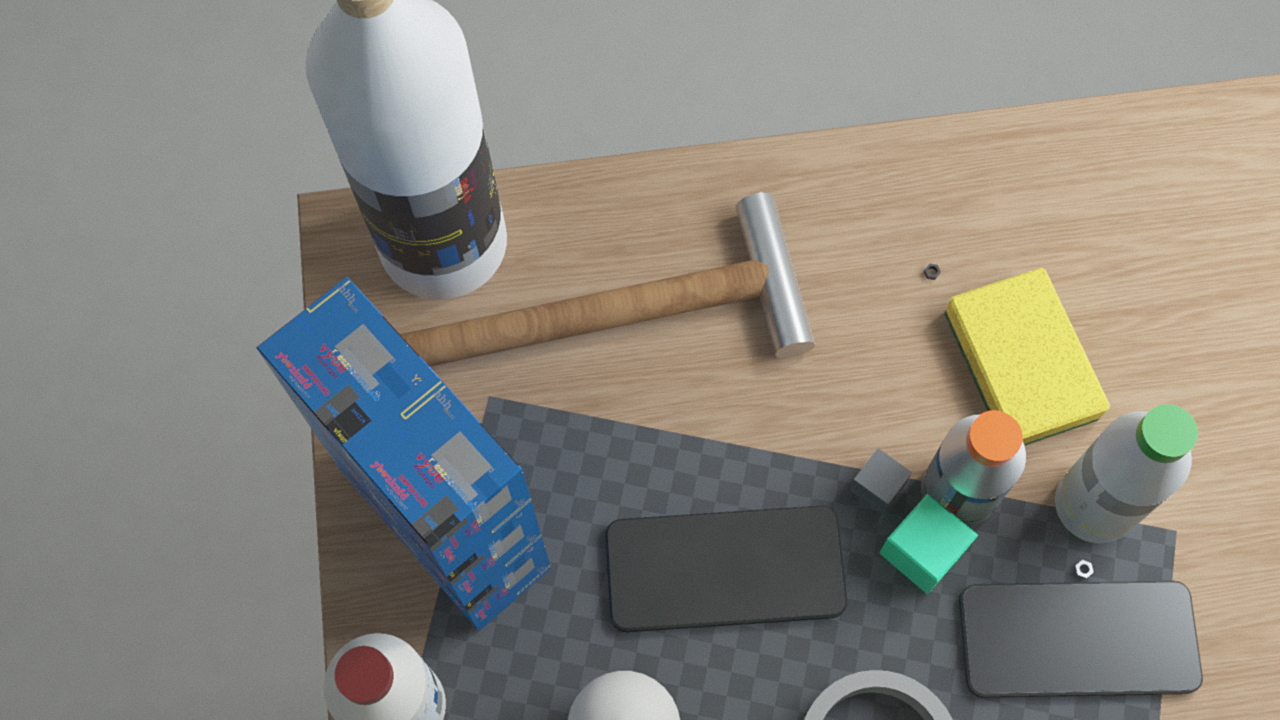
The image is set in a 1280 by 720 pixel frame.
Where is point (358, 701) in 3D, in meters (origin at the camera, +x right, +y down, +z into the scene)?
(-0.150, 0.182, 0.822)

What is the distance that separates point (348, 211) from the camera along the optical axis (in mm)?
1064

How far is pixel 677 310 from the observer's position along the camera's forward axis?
1.018 metres

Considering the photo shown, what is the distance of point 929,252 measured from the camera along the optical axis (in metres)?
1.048

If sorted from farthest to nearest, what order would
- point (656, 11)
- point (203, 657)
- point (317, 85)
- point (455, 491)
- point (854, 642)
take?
point (656, 11)
point (203, 657)
point (854, 642)
point (317, 85)
point (455, 491)

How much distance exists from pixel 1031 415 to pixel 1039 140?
21.4cm

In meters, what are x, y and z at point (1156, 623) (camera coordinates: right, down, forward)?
(0.318, 0.162, 0.949)

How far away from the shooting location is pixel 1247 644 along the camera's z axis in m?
0.953

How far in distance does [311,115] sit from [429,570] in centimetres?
134.7

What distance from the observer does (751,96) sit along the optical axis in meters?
2.157

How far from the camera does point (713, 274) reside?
40.04 inches

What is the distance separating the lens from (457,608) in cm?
96.6

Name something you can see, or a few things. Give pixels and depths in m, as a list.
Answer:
- box (411, 450): 0.769 m
- block (927, 543): 0.937 m

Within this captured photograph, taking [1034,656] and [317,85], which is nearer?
[317,85]

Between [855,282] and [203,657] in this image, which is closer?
[855,282]

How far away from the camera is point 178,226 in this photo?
6.879ft

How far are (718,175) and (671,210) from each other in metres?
0.042

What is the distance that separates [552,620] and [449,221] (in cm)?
25.6
